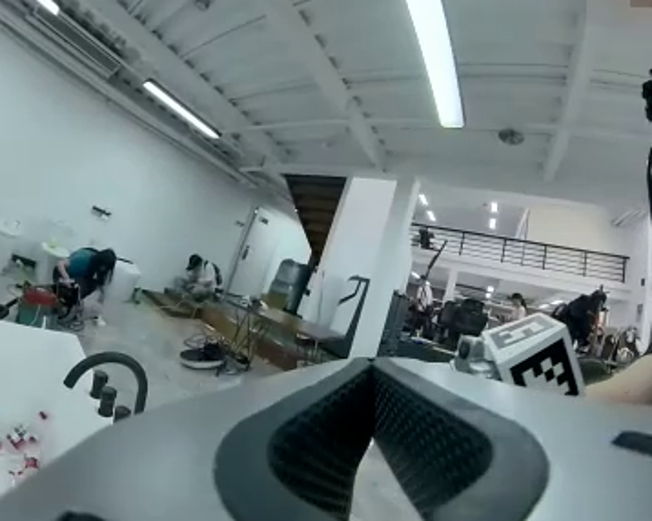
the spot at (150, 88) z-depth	2.7m.
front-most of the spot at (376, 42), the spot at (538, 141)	The spot at (376, 42).
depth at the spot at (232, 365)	3.0m.
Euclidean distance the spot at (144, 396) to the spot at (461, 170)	3.4m.
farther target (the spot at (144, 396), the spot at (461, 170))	The spot at (461, 170).
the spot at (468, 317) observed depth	3.4m.
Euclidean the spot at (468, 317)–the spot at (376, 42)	3.4m.
